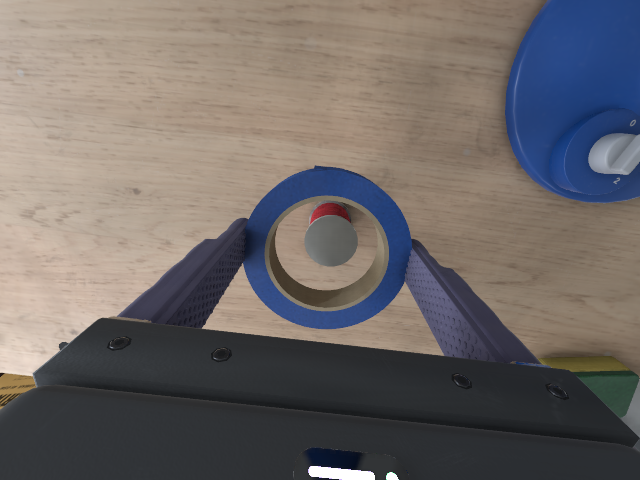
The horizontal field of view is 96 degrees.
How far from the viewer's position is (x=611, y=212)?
0.294m

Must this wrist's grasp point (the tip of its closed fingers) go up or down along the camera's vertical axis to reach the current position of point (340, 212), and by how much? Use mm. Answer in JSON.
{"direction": "up", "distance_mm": 28}

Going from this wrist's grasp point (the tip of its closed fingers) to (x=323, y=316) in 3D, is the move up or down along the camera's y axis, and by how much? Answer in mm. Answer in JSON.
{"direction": "down", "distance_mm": 51}

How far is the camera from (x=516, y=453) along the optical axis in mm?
54

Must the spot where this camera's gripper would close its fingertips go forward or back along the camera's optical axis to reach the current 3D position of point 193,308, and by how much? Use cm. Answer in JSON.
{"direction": "back", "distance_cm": 9.4}

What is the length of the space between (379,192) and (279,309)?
0.345ft

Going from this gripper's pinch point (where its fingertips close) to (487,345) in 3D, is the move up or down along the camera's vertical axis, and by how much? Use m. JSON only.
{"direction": "down", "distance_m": 0.035}

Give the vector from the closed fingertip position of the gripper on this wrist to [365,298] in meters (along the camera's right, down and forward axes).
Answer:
(0.027, 0.038, -0.008)

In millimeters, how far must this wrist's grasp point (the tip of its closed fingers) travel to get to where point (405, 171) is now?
132

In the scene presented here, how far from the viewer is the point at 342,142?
27.8 centimetres

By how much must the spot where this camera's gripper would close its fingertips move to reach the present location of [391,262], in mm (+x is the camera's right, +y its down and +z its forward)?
(42, 12, -17)

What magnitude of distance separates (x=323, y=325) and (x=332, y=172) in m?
0.108

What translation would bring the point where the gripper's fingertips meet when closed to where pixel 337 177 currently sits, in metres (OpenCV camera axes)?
(0.006, -0.041, -0.034)

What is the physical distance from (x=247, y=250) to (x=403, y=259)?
0.338 ft

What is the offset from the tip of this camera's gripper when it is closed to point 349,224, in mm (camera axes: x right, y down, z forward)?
(19, -15, 23)

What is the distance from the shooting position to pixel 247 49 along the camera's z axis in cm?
25.5

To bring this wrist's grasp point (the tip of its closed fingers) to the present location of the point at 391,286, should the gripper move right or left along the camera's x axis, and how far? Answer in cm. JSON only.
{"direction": "right", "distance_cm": 4.4}

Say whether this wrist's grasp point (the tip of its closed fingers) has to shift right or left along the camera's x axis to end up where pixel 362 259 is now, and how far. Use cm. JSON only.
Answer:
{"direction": "right", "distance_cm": 4.2}

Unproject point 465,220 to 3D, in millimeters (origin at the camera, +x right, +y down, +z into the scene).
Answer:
(151, -20, 300)

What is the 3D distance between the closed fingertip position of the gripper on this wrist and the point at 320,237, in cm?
2.8
